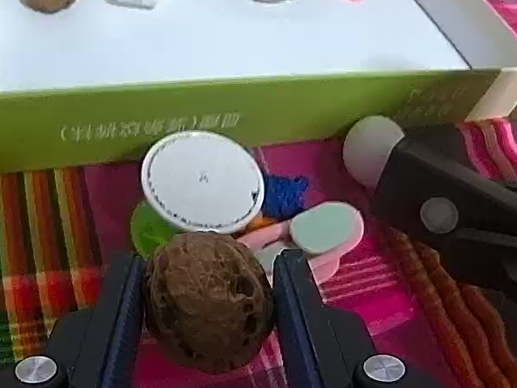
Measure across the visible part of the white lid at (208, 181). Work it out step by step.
Actual size ≈ 3.4 cm
Opposite edges: (141, 177), (264, 185)
Size in pixels = √((264 − 141)² + (185 − 177)²) = 123 px
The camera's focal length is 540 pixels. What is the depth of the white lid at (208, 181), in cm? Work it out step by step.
Distance = focal length × actual size / size in pixels = 540 × 3.4 / 123 = 14.9 cm
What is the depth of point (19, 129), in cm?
15.1
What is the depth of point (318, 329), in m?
0.089
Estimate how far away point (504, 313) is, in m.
0.168
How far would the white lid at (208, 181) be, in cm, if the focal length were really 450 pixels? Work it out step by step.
Distance = focal length × actual size / size in pixels = 450 × 3.4 / 123 = 12.4 cm
